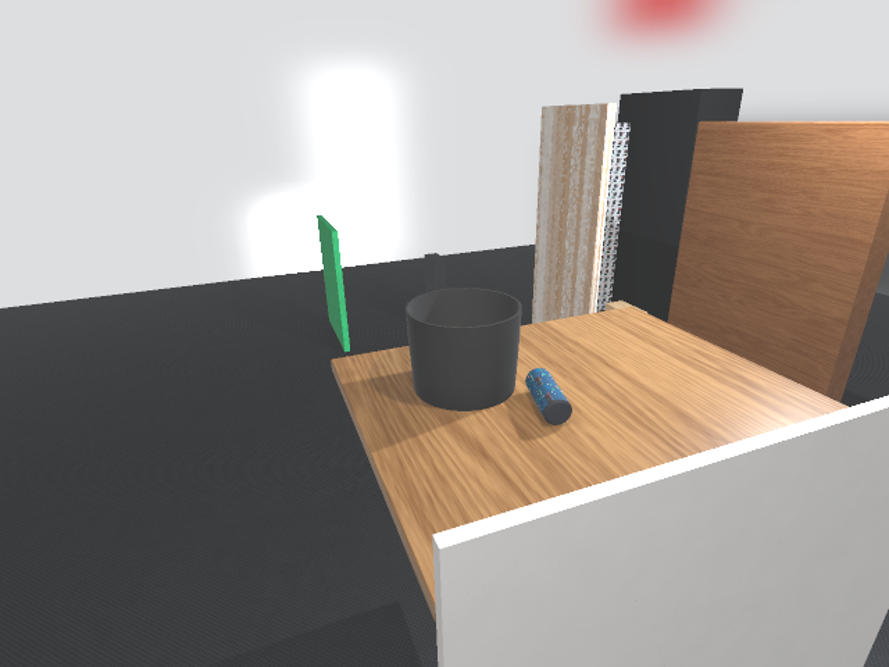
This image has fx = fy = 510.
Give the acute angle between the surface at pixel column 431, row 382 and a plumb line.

3 deg

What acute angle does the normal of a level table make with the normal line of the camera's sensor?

67 deg

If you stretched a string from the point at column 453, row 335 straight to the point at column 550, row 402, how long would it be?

210 millimetres

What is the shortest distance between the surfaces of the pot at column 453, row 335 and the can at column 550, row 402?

20 millimetres

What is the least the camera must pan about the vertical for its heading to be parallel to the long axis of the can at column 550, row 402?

6 deg

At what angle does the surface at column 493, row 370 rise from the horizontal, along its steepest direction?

87 deg

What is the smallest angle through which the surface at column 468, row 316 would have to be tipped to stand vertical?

2 deg

